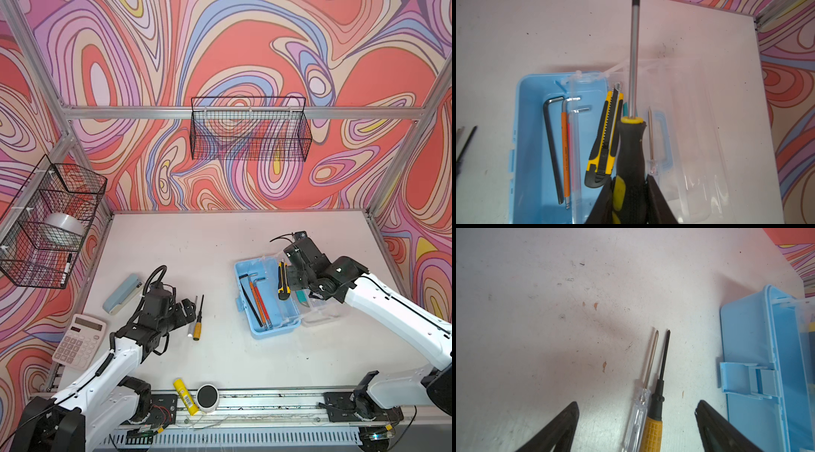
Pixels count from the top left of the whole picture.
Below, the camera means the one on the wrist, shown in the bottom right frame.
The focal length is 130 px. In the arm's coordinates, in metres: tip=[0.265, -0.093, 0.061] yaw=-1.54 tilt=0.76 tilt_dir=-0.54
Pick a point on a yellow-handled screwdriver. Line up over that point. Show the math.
Yellow-handled screwdriver: pixel (658, 402)
Spot straight below the gripper: (613, 393)
Gap right in the picture ≈ 0.051 m
Gap up in the picture ≈ -0.013 m
Picture right, in the arm's axes = (cos(yaw), sin(yaw)) = (cos(-1.54), sin(-1.54)) = (0.031, -1.000)
Picture up, in the arm's axes = (-sin(yaw), cos(yaw)) = (1.000, 0.031)
Move = gap right * picture right + gap up * picture up = 0.051 * (0.031, -1.000) + (-0.013) * (1.000, 0.031) = (-0.011, -0.051) m
Goal = tip + move = (0.265, -0.093) + (-0.011, -0.051) = (0.254, -0.144) m
Length of the move = sqrt((-0.011)^2 + (-0.051)^2) = 0.052 m
Lined up before the move (within 0.02 m)? 0.052 >= 0.02, so no
